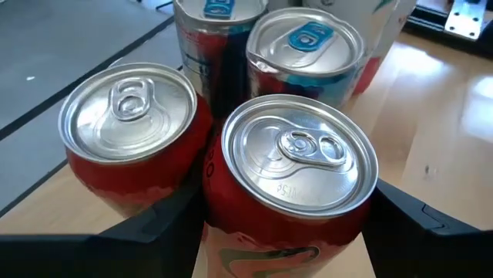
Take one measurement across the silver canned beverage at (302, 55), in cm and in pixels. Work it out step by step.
Real size: about 5.1 cm
Edges: (246, 47), (359, 63)
Size in the image = sqrt((359 - 246)^2 + (63 - 47)^2) = 114 px
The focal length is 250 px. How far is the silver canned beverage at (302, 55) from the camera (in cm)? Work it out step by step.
Depth = focal length * real size / size in the image = 250 * 5.1 / 114 = 11.2 cm
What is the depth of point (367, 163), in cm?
8.4
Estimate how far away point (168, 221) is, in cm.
6.5
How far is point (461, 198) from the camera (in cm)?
26.4
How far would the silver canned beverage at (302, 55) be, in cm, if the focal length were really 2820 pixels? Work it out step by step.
Depth = focal length * real size / size in the image = 2820 * 5.1 / 114 = 126.2 cm
